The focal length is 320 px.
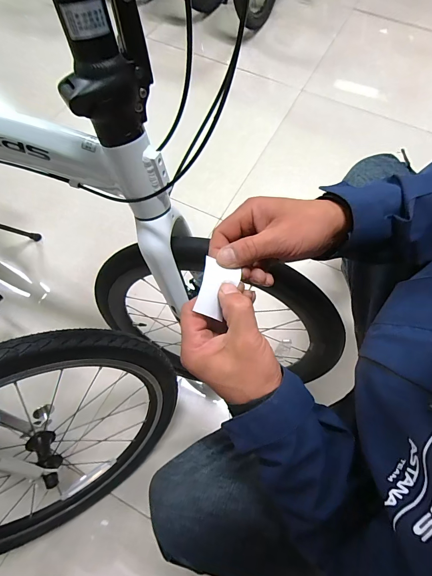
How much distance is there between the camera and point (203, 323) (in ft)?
0.984

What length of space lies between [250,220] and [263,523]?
0.345m

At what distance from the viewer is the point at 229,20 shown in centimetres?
150.7

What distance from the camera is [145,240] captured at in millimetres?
403

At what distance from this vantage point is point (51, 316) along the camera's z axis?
0.858m

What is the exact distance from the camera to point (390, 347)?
27.8cm

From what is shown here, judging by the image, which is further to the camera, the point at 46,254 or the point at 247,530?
the point at 46,254

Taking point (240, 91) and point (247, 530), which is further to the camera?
point (240, 91)

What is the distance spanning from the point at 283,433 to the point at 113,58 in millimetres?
356

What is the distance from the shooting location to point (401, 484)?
213 mm

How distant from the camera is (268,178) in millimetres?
1106

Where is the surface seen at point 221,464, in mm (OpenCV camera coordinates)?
(7, 241, 430)

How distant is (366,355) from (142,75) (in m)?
0.338

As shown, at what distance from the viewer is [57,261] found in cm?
91.1

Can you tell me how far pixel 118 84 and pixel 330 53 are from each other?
1.466m

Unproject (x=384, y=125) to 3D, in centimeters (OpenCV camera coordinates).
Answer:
(66.5, -64.3, 124.8)

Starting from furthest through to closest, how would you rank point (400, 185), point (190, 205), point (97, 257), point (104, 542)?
point (190, 205), point (97, 257), point (104, 542), point (400, 185)

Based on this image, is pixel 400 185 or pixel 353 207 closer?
pixel 353 207

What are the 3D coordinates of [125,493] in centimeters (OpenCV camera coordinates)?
(-19.5, 44.2, 67.9)

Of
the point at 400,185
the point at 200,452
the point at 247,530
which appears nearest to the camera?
the point at 400,185

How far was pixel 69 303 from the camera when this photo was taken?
870 millimetres

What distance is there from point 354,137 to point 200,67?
0.692 metres

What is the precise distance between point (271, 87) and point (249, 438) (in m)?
1.433
